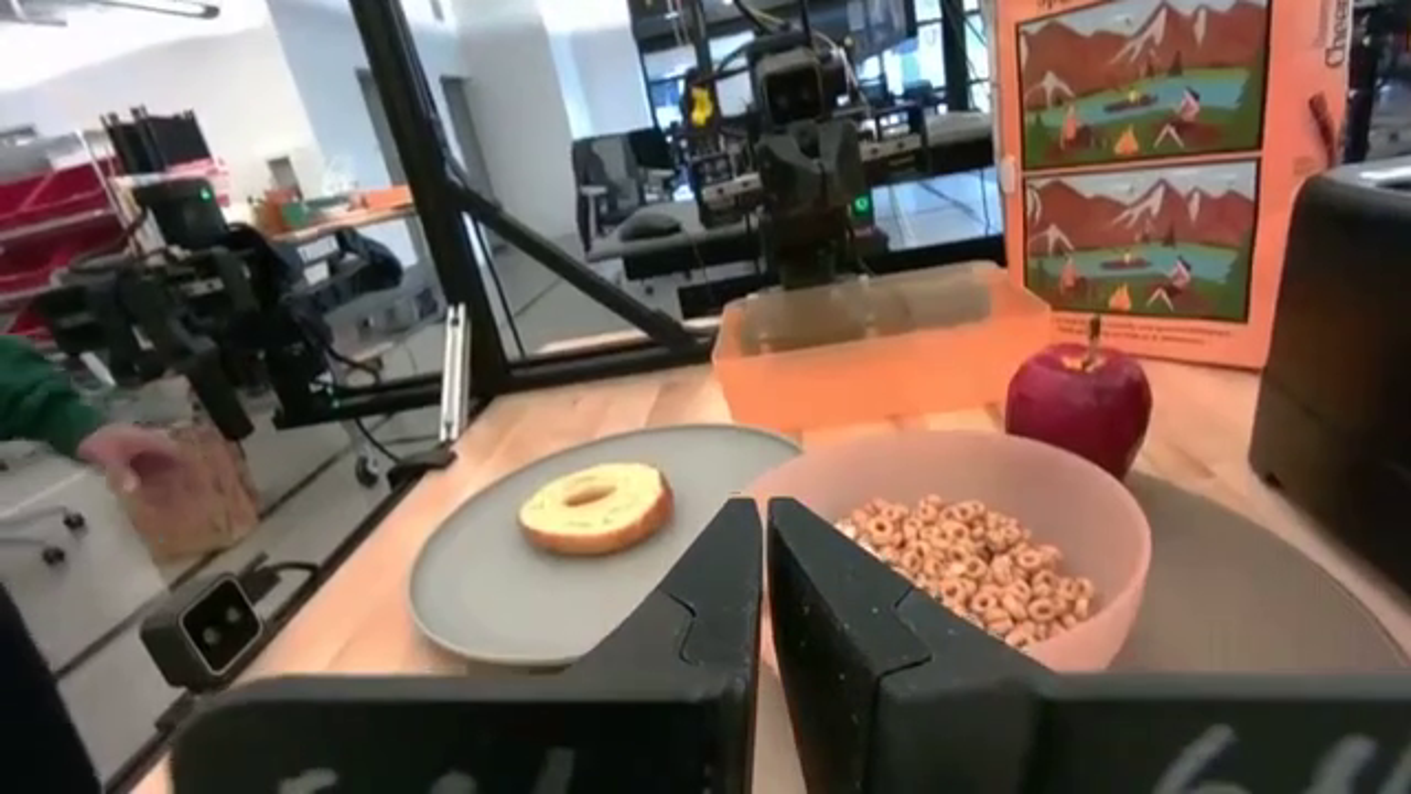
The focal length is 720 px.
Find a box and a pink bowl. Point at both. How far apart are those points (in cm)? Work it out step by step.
Box: pixel (874, 349), depth ~ 53.6 cm
Pink bowl: pixel (1002, 470), depth ~ 36.3 cm
Gap in the image plane ~ 7.7 cm
Depth gap = 53.6 - 36.3 = 17.3 cm
Straight-line distance = sqrt(gap in the image plane**2 + depth gap**2) = sqrt(7.7**2 + 17.3**2) = 18.9 cm
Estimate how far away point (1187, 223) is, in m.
0.510
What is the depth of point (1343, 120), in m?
0.437
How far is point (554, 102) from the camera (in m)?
5.207
